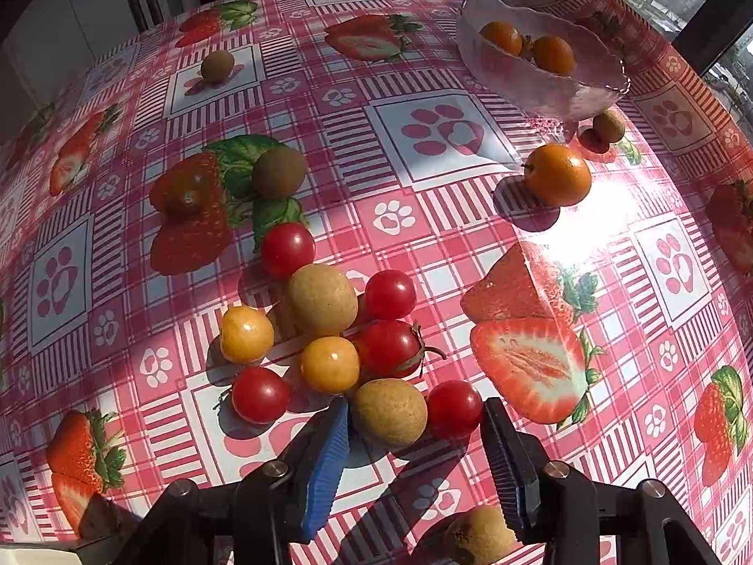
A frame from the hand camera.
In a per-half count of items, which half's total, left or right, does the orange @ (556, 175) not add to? left
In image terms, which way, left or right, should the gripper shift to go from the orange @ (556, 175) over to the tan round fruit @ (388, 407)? left
